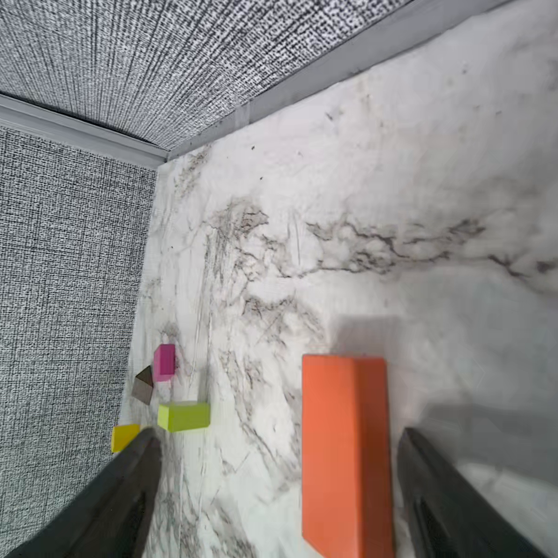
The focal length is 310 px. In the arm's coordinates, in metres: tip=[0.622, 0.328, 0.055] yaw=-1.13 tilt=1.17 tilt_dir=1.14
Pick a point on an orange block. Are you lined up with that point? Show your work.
Orange block: at (347, 502)
Going straight down, the gripper lands at: (325, 439)
Offset right in the image ≈ 0.008 m
Offset up in the image ≈ -0.015 m
Image right, in the arm's axes = (cos(yaw), sin(yaw)) = (cos(-1.13), sin(-1.13)) = (0.427, -0.904)
Image up, in the arm's axes = (-sin(yaw), cos(yaw)) = (0.904, 0.427)
Move = offset right × image right + offset up × image up = 0.008 × (0.427, -0.904) + (-0.015) × (0.904, 0.427) = (-0.010, -0.014) m
Target = tip + move = (0.622, 0.328) + (-0.010, -0.014) = (0.612, 0.314) m
Length of the move = √((-0.010)² + (-0.014)²) = 0.017 m
Lined up (within 0.02 m)? 0.017 < 0.02, so yes
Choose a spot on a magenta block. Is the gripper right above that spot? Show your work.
Magenta block: at (164, 356)
Going straight down, the gripper lands at: (325, 439)
Offset right in the image ≈ -0.252 m
Offset up in the image ≈ 0.037 m
Image right, in the arm's axes = (cos(yaw), sin(yaw)) = (cos(-1.13), sin(-1.13)) = (0.427, -0.904)
Image up, in the arm's axes = (-sin(yaw), cos(yaw)) = (0.904, 0.427)
Move = offset right × image right + offset up × image up = -0.252 × (0.427, -0.904) + 0.037 × (0.904, 0.427) = (-0.074, 0.244) m
Target = tip + move = (0.622, 0.328) + (-0.074, 0.244) = (0.548, 0.572) m
Length of the move = √((-0.074)² + 0.244²) = 0.255 m
Lined up (within 0.02 m)? 0.255 ≥ 0.02, so no
